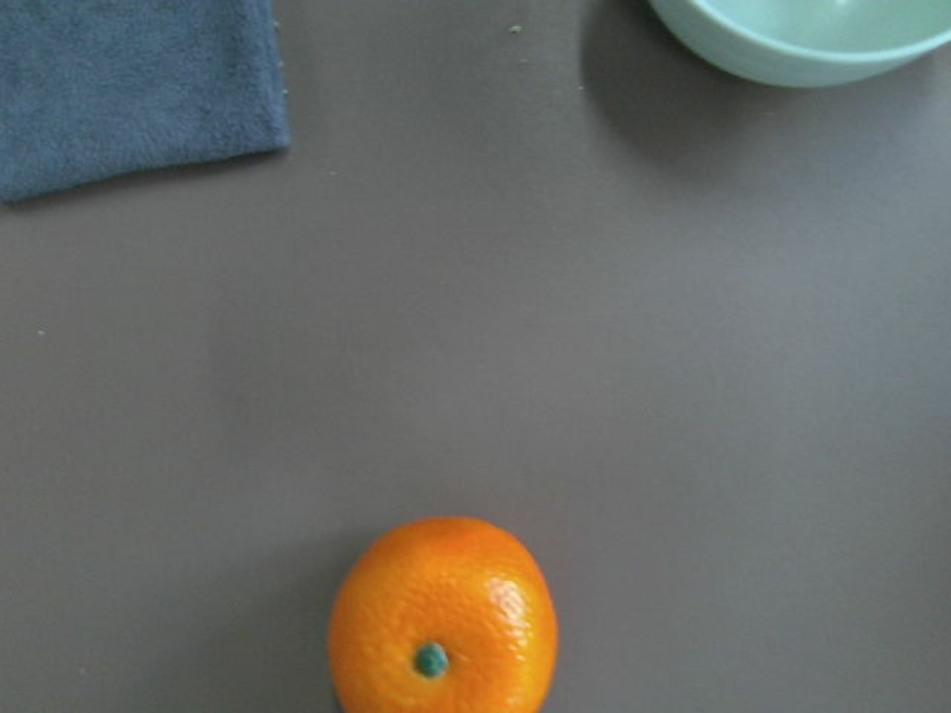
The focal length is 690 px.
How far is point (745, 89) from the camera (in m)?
0.270
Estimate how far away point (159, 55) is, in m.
0.267
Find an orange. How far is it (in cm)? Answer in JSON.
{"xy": [442, 623], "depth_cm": 19.7}
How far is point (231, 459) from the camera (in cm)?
25.9
